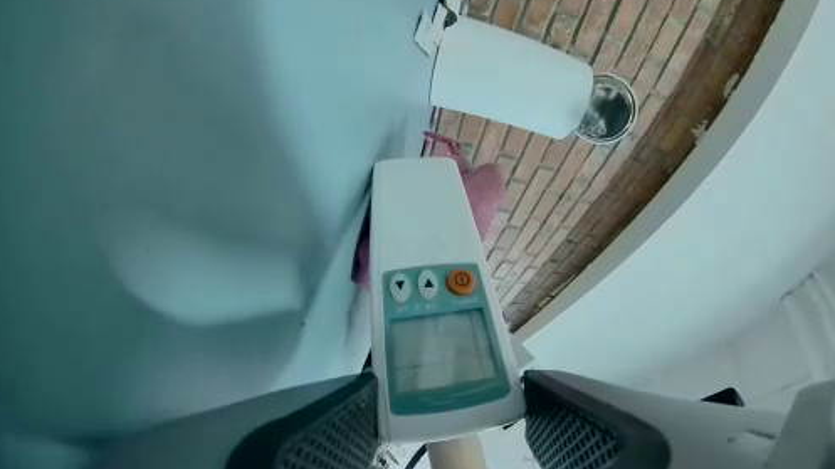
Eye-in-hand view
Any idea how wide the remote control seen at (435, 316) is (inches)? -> 2.0 in
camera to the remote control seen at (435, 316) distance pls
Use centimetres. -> 10.0 cm
